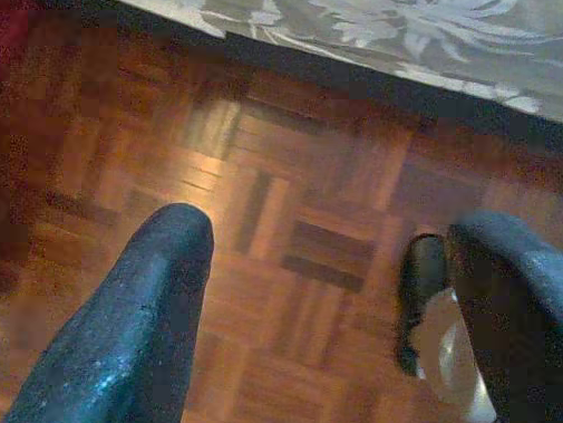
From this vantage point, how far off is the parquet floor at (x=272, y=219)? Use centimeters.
66.5 cm
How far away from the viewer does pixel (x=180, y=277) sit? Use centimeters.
7.4 cm
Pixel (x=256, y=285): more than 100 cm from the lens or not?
no
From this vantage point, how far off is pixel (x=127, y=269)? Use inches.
2.8 in
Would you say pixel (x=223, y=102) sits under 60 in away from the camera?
yes
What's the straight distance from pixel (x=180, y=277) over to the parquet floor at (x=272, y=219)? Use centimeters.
59.1 cm
